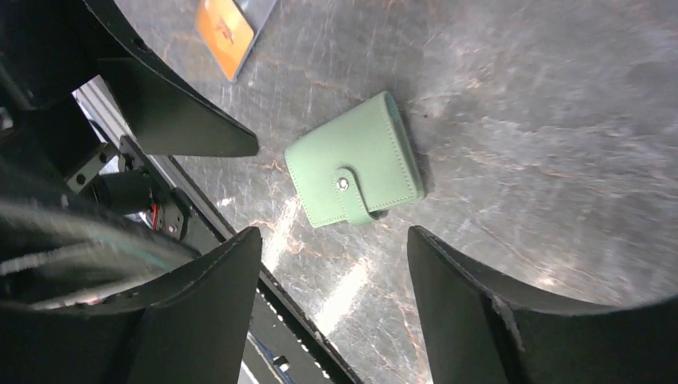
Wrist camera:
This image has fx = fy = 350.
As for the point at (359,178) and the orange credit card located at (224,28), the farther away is the orange credit card located at (224,28).
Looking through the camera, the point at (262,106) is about 33.0 centimeters away.
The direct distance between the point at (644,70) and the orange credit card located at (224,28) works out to 32.9 centimeters.
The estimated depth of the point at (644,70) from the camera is 15.9 centimeters.
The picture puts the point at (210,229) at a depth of 43.1 centimeters.
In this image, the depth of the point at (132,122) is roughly 19.8 centimeters.
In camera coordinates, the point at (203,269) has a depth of 9.5 centimeters.
